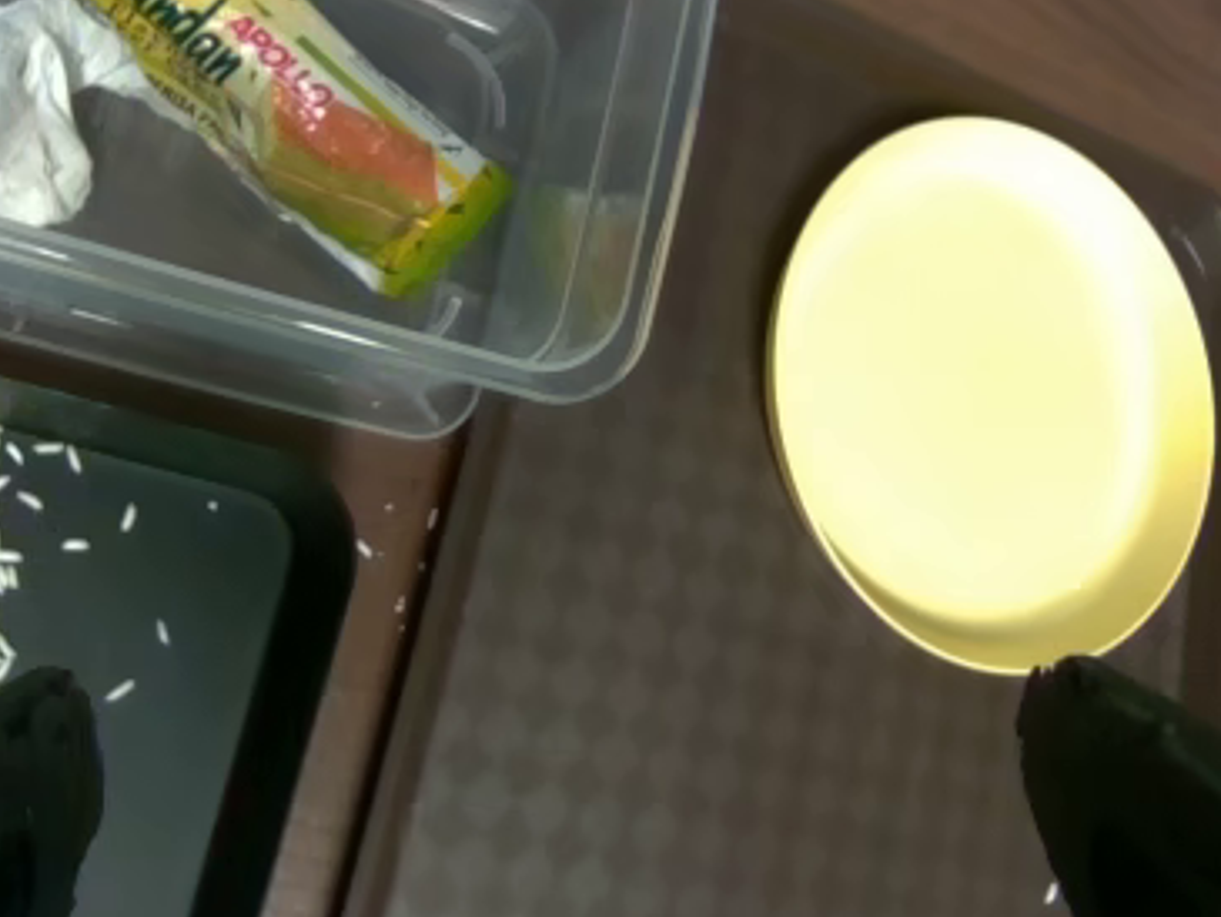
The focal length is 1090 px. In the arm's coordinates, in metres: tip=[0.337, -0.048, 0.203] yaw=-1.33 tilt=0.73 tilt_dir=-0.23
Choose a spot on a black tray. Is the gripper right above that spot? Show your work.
Black tray: pixel (229, 567)
Where the gripper would land: (248, 594)
Error right in the image ≈ -0.005 m
Error up in the image ≈ 0.007 m
Image right, in the arm's axes = (cos(yaw), sin(yaw)) = (cos(-1.33), sin(-1.33)) = (0.238, -0.971)
Image up, in the arm's axes = (-sin(yaw), cos(yaw)) = (0.971, 0.238)
Move = error right × image right + error up × image up = -0.005 × (0.238, -0.971) + 0.007 × (0.971, 0.238) = (0.006, 0.007) m
Goal = tip + move = (0.337, -0.048) + (0.006, 0.007) = (0.343, -0.041) m
Distance to move = √(0.006² + 0.007²) = 0.009 m
Lined up (within 0.02 m)? 0.009 < 0.02, so yes
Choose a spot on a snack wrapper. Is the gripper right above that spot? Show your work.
Snack wrapper: pixel (332, 145)
Where the gripper would land: (248, 594)
Error right in the image ≈ 0.013 m
Error up in the image ≈ 0.120 m
Image right, in the arm's axes = (cos(yaw), sin(yaw)) = (cos(-1.33), sin(-1.33)) = (0.238, -0.971)
Image up, in the arm's axes = (-sin(yaw), cos(yaw)) = (0.971, 0.238)
Move = error right × image right + error up × image up = 0.013 × (0.238, -0.971) + 0.120 × (0.971, 0.238) = (0.120, 0.016) m
Goal = tip + move = (0.337, -0.048) + (0.120, 0.016) = (0.457, -0.032) m
Distance to move = √(0.120² + 0.016²) = 0.121 m
Lined up (within 0.02 m)? 0.121 ≥ 0.02, so no
